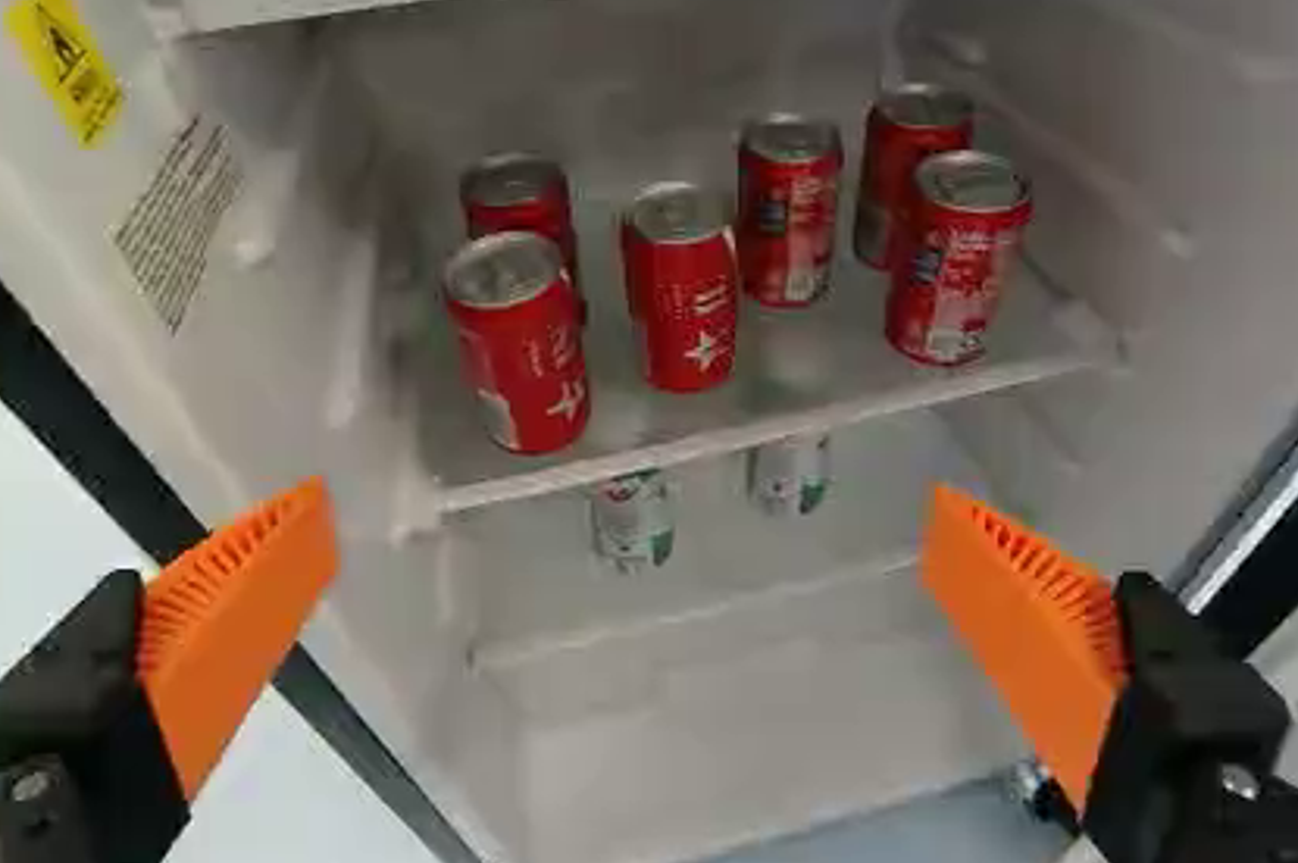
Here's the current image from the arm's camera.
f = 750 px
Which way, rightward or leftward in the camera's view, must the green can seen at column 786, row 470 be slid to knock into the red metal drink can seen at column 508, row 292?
Leftward
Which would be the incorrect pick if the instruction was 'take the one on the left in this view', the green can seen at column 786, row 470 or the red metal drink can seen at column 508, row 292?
The green can
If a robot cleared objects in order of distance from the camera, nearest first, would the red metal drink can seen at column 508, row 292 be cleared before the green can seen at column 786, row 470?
Yes
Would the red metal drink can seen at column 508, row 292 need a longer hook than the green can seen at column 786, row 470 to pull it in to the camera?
No
